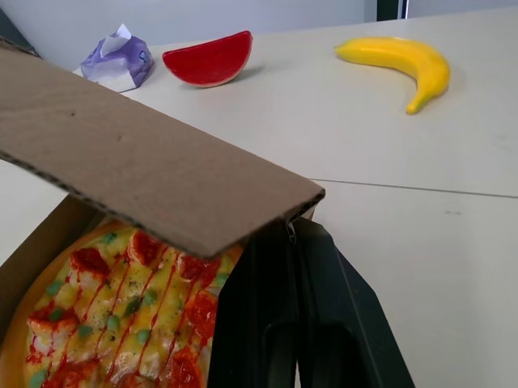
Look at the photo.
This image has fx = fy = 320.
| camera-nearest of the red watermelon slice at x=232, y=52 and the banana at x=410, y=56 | banana |
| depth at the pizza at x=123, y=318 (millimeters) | 224 |
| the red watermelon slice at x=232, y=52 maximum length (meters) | 0.13 |
